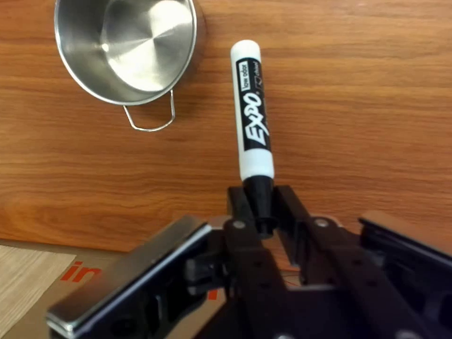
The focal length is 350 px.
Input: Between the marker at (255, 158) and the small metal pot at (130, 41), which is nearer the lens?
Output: the marker
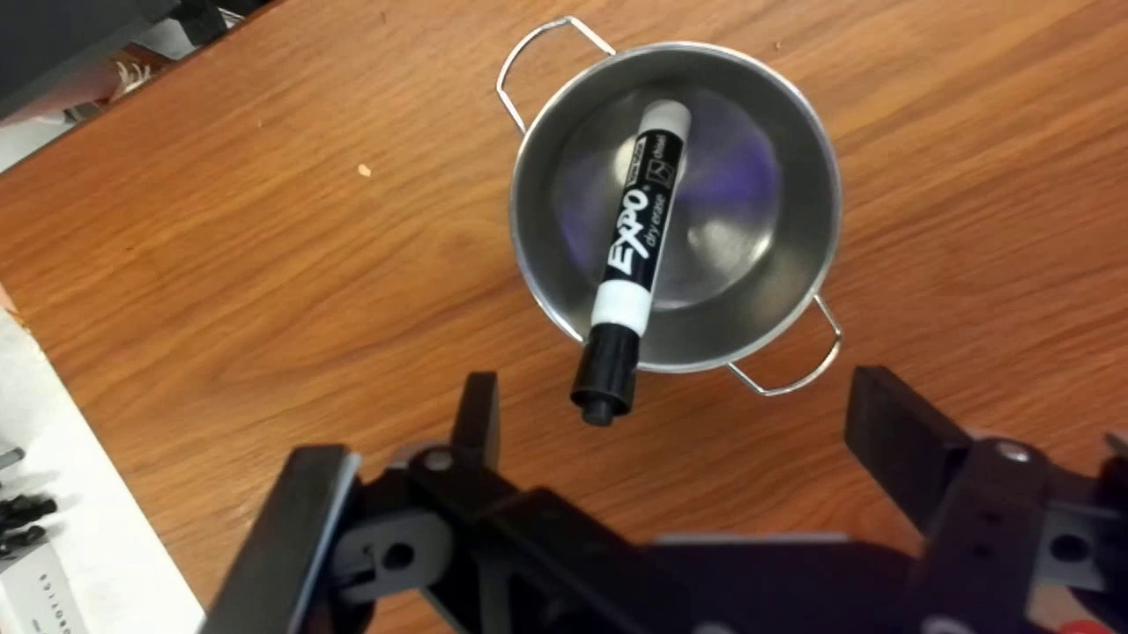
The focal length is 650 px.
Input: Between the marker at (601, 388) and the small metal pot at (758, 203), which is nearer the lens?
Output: the marker
